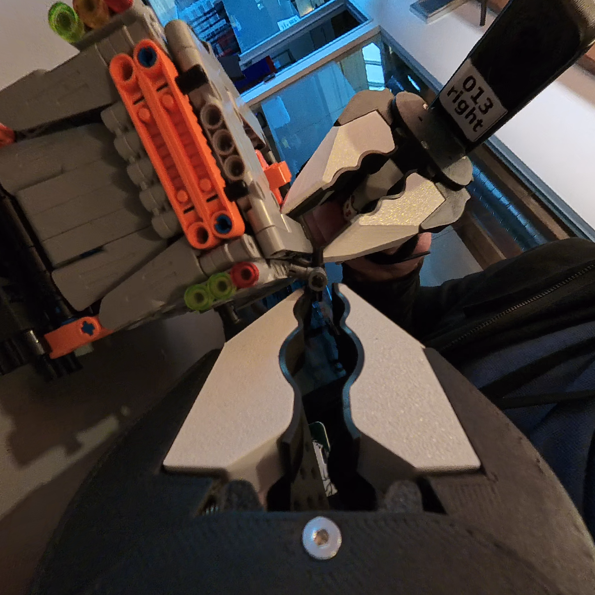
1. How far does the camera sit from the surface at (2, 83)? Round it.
about 18 centimeters
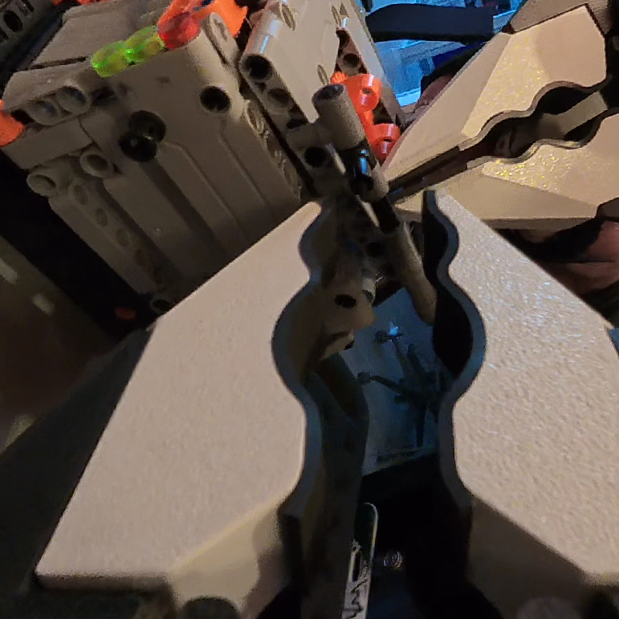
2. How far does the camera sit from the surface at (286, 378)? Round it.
about 9 centimeters
